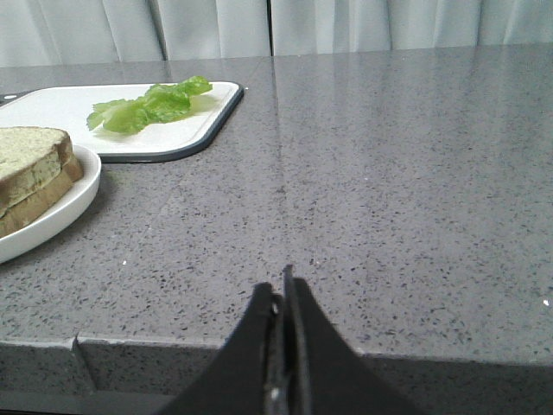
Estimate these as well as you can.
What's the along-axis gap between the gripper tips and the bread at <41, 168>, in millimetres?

192 mm forward.

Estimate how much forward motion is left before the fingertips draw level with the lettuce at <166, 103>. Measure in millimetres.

369 mm along the approach axis.

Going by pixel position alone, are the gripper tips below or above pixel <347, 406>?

The gripper tips appear above pixel <347, 406> in the 2D image.

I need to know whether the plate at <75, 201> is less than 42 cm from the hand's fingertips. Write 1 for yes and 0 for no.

1

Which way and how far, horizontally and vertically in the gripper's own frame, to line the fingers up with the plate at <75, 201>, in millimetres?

The gripper should go 137 mm left and 32 mm down.

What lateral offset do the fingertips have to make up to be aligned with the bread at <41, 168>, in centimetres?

It comes to 16.9 cm left.

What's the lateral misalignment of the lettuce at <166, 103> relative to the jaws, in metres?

Probably 0.122 m left.

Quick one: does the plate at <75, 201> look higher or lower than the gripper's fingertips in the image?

In the image, the plate at <75, 201> appears higher than the gripper's fingertips.

